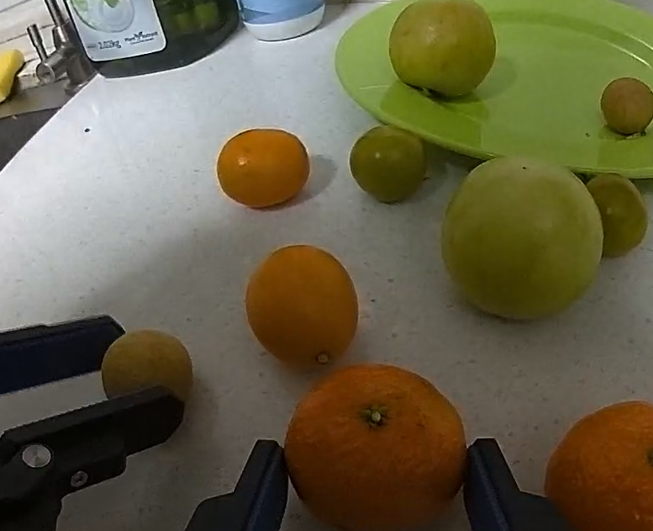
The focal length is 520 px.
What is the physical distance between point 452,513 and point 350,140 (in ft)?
0.55

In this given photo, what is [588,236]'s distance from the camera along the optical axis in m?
0.13

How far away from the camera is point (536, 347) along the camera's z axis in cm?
14.6

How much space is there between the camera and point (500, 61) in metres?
0.26

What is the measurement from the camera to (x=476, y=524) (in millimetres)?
96

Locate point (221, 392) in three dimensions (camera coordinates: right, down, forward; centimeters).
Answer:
(-3.3, 3.9, 15.6)

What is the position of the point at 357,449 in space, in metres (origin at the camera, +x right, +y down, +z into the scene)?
(0.006, 0.038, 0.101)

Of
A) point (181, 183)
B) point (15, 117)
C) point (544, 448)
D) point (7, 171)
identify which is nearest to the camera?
point (544, 448)

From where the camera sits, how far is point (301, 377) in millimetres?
155

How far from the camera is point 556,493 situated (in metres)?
0.10

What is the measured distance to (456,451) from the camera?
0.10 m

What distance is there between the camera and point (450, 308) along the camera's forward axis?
0.530 feet

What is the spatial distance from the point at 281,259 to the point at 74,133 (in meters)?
0.23

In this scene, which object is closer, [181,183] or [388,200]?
[388,200]

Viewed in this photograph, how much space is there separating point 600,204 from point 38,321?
0.22m

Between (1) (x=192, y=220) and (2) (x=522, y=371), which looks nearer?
(2) (x=522, y=371)

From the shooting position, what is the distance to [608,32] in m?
0.27

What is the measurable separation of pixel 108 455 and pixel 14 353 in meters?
0.04

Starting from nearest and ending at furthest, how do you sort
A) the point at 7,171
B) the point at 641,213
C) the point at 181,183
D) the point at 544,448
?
the point at 544,448
the point at 641,213
the point at 181,183
the point at 7,171

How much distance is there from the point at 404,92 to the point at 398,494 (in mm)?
184

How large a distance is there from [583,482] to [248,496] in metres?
0.07

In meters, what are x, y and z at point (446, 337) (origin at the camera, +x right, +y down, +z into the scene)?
(0.037, 0.022, 0.155)
